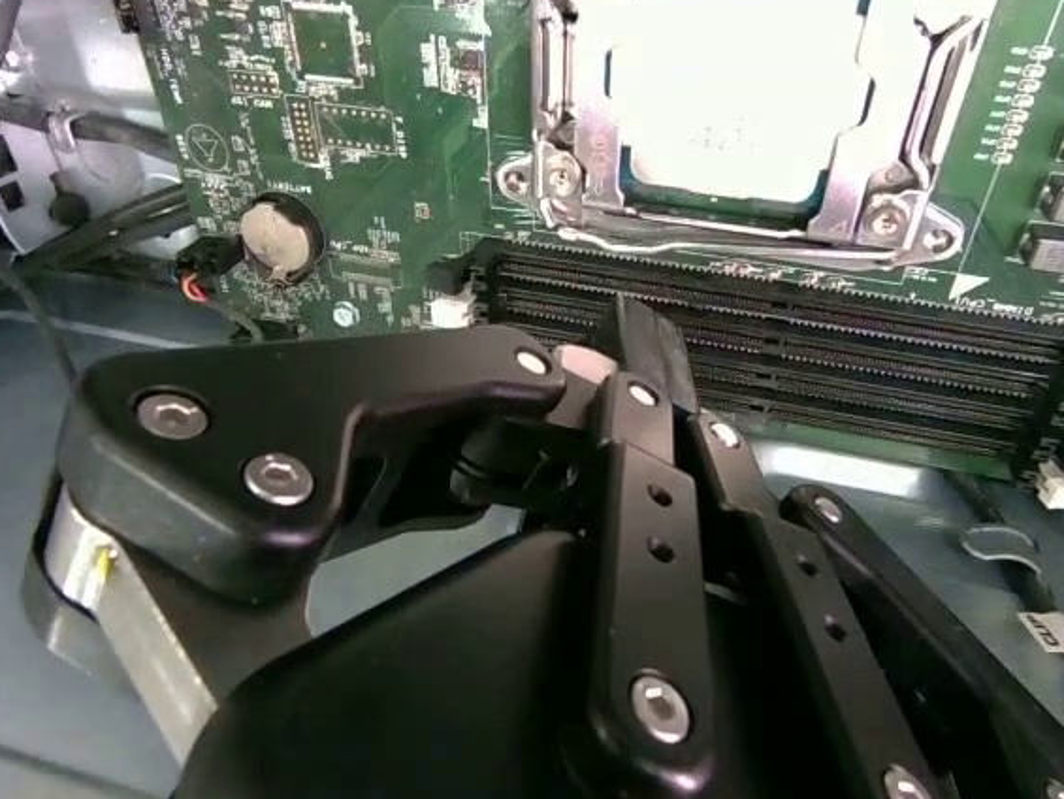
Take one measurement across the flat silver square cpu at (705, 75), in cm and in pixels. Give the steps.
Real span ≈ 4.7 cm
Edge pixels: (617, 68), (861, 90)
Span in pixels = √((861 - 617)² + (90 - 68)²) = 245 px
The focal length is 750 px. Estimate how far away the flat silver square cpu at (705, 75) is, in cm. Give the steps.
Depth = focal length × real span / span in pixels = 750 × 4.7 / 245 = 14.4 cm
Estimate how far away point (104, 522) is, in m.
0.071
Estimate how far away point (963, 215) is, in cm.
15.5
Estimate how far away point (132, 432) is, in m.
0.070
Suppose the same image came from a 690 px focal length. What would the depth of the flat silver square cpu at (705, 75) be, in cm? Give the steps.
Depth = focal length × real span / span in pixels = 690 × 4.7 / 245 = 13.2 cm
